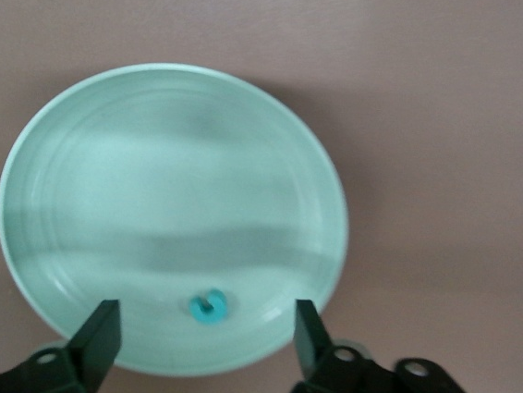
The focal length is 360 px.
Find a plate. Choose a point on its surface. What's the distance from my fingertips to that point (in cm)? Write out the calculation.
Where the fingertips would meet: at (207, 312), depth: about 16.4 cm
Plate: at (164, 189), depth: about 21.6 cm
Forward = object depth - fingertip depth = 21.6 - 16.4 = 5.2 cm
Right of the fingertips: about -2.9 cm
Down from the fingertips: about -5.5 cm
Distance = sqrt(forward^2 + right^2 + down^2) = sqrt(5.2^2 + (-2.9)^2 + (-5.5)^2) = 8.1 cm
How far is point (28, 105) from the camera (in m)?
0.20
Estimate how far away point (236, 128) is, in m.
0.20
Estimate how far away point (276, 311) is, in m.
0.23
